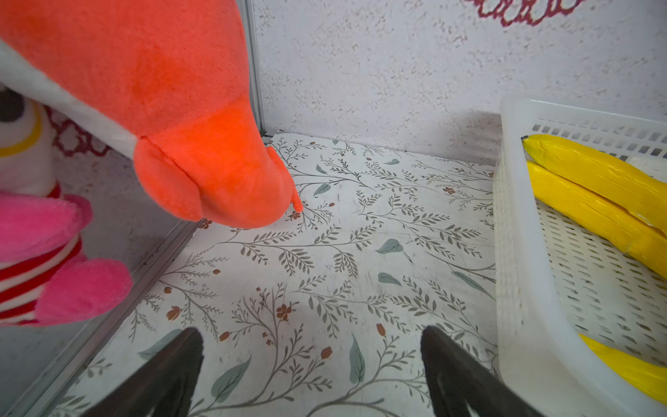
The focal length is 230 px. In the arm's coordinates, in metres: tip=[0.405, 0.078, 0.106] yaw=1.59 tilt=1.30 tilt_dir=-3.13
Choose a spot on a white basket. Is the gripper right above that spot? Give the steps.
White basket: at (570, 287)
Going straight down, the gripper lands at: (317, 397)
Offset right in the picture ≈ 0.234 m
Offset up in the picture ≈ 0.075 m
Picture right, in the arm's axes = (cos(yaw), sin(yaw)) = (cos(1.59), sin(1.59)) = (-0.019, 1.000)
Picture up, in the arm's axes = (-sin(yaw), cos(yaw)) = (-1.000, -0.019)
Move = offset right × picture right + offset up × picture up = 0.234 × (-0.019, 1.000) + 0.075 × (-1.000, -0.019) = (-0.079, 0.233) m
Target = tip + move = (0.405, 0.078) + (-0.079, 0.233) = (0.326, 0.311) m
Distance to move = √((-0.079)² + 0.233²) = 0.246 m
Lined up (within 0.02 m)? 0.246 ≥ 0.02, so no
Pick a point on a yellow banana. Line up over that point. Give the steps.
Yellow banana: at (591, 168)
Going straight down, the gripper lands at: (317, 397)
Offset right in the picture ≈ 0.280 m
Offset up in the picture ≈ 0.162 m
Picture right, in the arm's axes = (cos(yaw), sin(yaw)) = (cos(1.59), sin(1.59)) = (-0.019, 1.000)
Picture up, in the arm's axes = (-sin(yaw), cos(yaw)) = (-1.000, -0.019)
Move = offset right × picture right + offset up × picture up = 0.280 × (-0.019, 1.000) + 0.162 × (-1.000, -0.019) = (-0.167, 0.277) m
Target = tip + move = (0.405, 0.078) + (-0.167, 0.277) = (0.238, 0.355) m
Distance to move = √((-0.167)² + 0.277²) = 0.323 m
Lined up before moving (within 0.02 m)? 0.323 ≥ 0.02, so no
